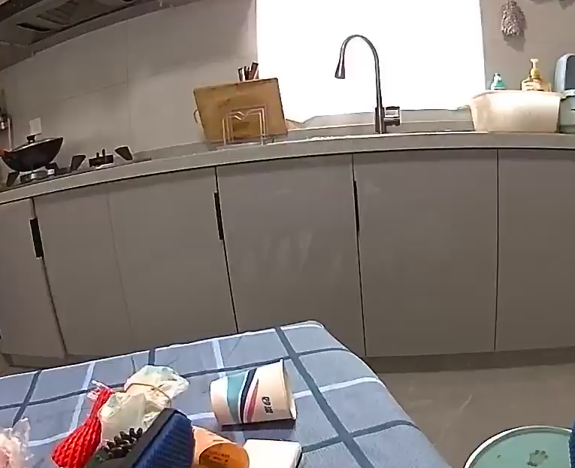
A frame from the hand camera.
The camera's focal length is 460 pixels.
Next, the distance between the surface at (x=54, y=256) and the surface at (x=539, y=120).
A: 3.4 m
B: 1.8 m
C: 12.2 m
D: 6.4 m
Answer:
B: 1.8 m
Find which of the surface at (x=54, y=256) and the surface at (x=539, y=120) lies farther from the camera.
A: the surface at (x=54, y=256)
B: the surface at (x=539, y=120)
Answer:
A: the surface at (x=54, y=256)
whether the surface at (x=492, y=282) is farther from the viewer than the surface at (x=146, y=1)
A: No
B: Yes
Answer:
A: No
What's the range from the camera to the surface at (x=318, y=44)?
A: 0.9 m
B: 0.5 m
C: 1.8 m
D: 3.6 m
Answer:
C: 1.8 m
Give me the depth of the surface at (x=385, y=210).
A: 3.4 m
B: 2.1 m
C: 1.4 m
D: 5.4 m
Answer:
C: 1.4 m
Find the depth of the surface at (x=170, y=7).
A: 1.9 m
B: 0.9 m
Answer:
A: 1.9 m
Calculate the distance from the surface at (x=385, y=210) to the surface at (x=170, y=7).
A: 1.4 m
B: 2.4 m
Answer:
A: 1.4 m
